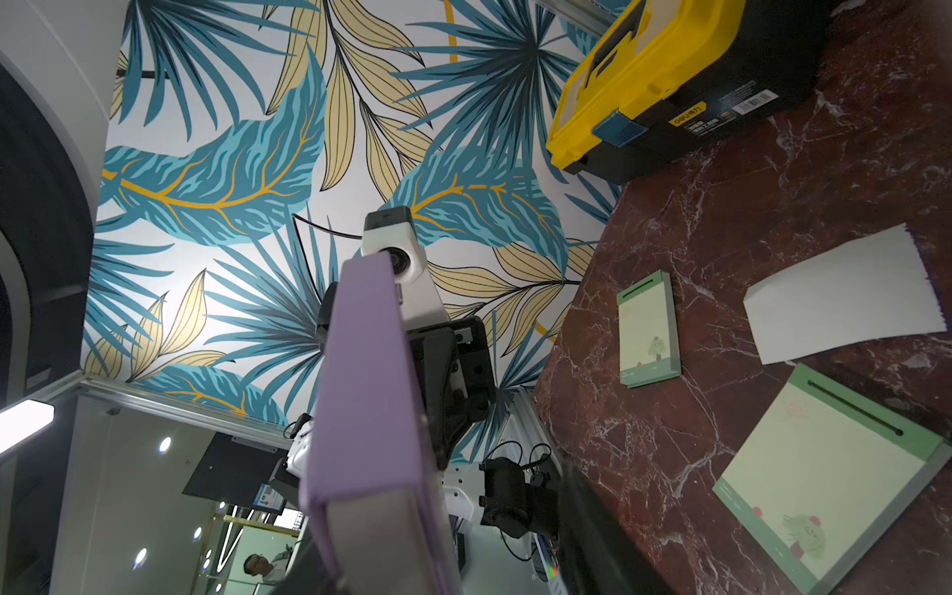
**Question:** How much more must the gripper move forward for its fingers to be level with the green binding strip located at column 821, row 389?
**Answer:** approximately 15.7 cm

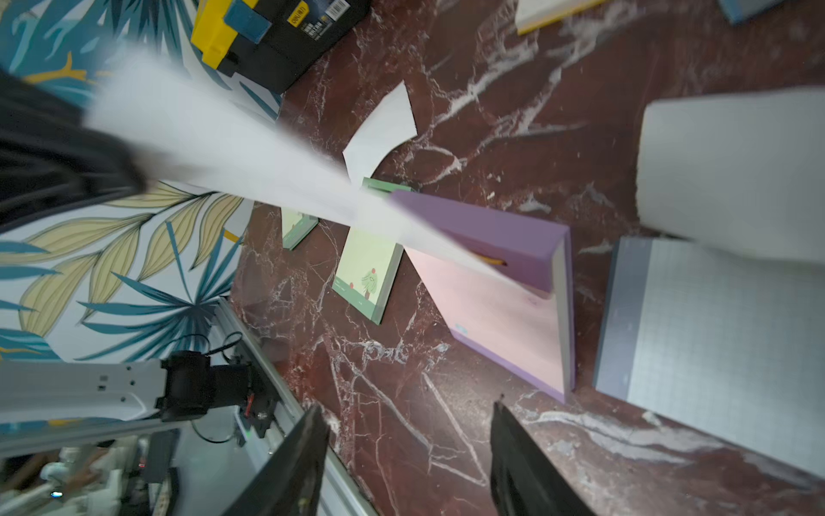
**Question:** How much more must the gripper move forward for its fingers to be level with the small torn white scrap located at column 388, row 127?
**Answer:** approximately 34.3 cm

